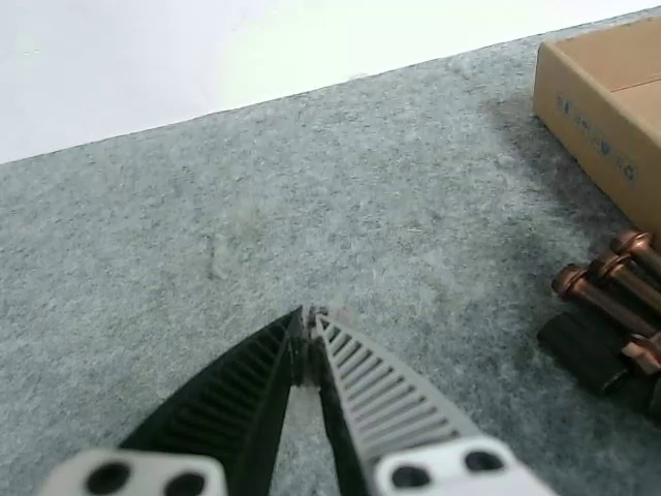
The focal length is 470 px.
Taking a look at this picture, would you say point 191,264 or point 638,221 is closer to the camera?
point 638,221

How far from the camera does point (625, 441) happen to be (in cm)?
18.0

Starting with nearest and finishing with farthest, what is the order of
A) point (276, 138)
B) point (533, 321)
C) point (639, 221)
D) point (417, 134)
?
point (533, 321) → point (639, 221) → point (417, 134) → point (276, 138)

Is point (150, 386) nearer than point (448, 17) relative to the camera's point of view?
Yes

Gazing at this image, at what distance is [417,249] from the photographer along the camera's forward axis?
274 mm

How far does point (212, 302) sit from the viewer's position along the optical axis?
0.920ft

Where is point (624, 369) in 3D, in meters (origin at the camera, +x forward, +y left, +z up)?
(0.186, -0.117, -0.048)

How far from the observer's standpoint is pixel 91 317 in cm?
29.4

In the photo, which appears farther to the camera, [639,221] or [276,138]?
[276,138]

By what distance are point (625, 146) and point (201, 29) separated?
1.112 ft

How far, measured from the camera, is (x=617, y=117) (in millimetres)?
244

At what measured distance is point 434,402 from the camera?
0.091 metres

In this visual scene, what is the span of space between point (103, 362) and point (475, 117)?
1.006 feet

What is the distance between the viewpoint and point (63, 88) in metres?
0.433

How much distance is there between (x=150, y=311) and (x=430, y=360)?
6.75 inches

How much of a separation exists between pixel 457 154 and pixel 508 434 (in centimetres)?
20.1

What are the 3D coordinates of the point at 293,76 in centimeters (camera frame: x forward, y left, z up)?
(44.1, 3.4, 16.2)

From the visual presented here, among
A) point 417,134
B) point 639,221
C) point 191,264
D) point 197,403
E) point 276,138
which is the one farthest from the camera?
point 276,138

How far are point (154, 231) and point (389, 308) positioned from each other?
19.3 cm

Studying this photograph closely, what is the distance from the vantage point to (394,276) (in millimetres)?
263

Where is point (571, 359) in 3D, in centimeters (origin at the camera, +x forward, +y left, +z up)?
(19.8, -10.2, -4.7)

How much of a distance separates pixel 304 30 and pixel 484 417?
35.2 centimetres

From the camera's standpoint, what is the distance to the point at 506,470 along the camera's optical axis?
7.1cm
